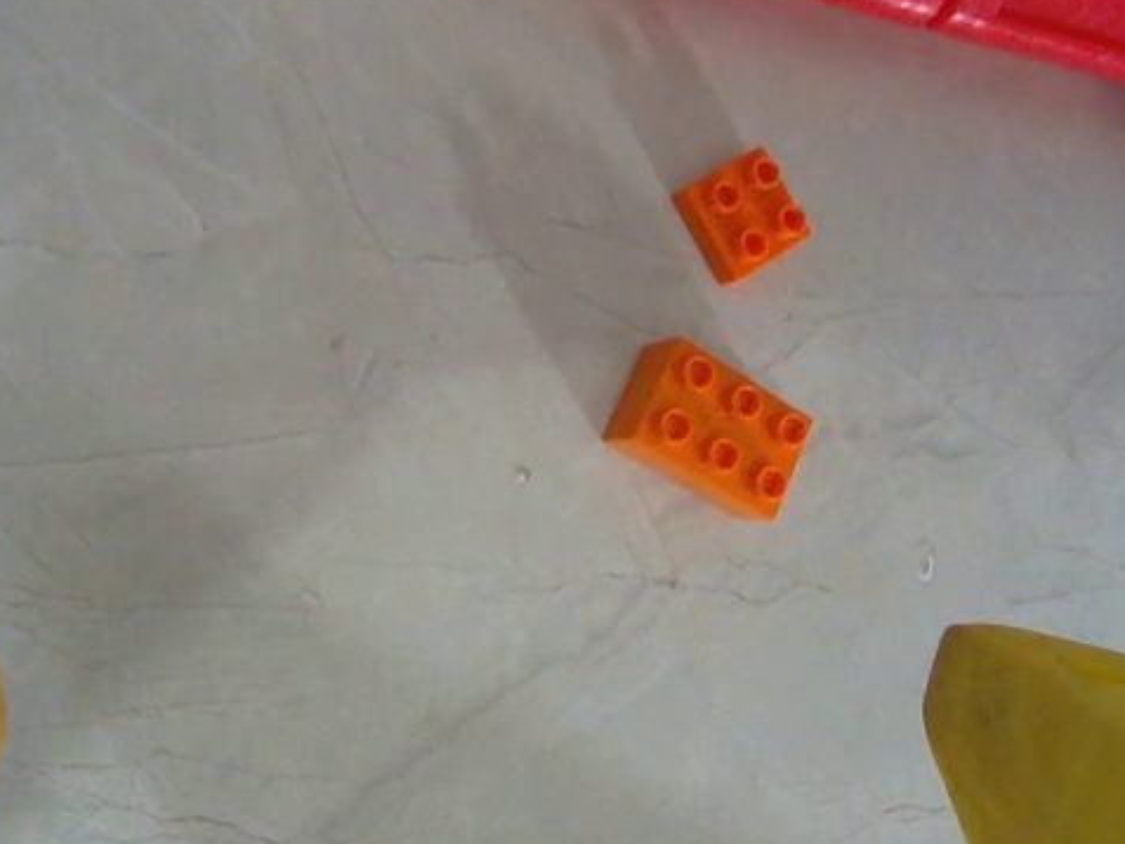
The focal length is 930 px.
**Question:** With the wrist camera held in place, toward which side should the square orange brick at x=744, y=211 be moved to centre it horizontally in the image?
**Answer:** left

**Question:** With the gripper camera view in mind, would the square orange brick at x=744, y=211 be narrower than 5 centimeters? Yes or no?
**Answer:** yes

